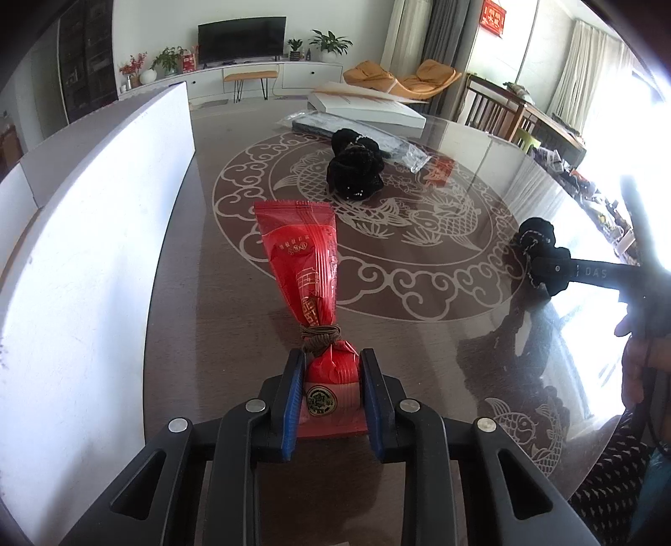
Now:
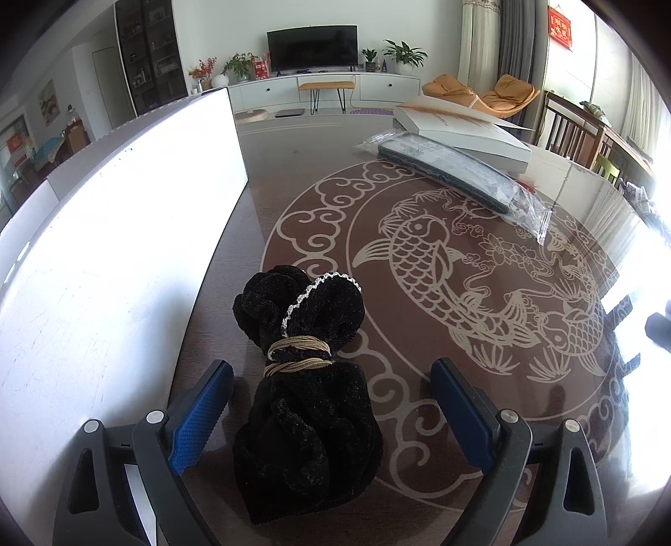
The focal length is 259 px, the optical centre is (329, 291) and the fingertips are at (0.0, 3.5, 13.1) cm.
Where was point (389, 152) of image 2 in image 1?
[301, 125]
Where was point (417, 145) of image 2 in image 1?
[322, 119]
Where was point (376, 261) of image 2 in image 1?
[289, 186]
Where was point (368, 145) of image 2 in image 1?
[284, 122]
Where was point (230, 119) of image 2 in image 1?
[187, 106]
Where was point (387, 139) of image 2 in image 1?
[300, 116]
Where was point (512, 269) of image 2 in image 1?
[389, 187]
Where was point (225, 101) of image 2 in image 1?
[185, 91]
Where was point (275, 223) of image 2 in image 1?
[219, 173]
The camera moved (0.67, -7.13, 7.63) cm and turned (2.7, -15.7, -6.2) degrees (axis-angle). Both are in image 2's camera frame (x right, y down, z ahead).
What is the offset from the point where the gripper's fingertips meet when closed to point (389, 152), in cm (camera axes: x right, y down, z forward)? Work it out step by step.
In image 1: (301, 125)
Lens distortion: too large to triangulate
Depth: about 24.9 cm
Right of the camera: about 6.6 cm
Down from the camera: about -15.3 cm
From the fingertips = (right, down, depth) - fingertips = (6.6, -15.3, 24.9) - (0.0, 3.5, 13.1) = (6.6, -18.8, 11.8) cm
Between the fingers? no
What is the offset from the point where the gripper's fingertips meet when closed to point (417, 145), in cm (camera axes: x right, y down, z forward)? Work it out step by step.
In image 1: (322, 119)
Lens distortion: too large to triangulate
Depth: about 25.4 cm
Right of the camera: about 10.2 cm
Down from the camera: about -16.9 cm
From the fingertips = (right, down, depth) - fingertips = (10.2, -16.9, 25.4) - (0.0, 3.5, 13.1) = (10.2, -20.4, 12.3) cm
Between the fingers? no
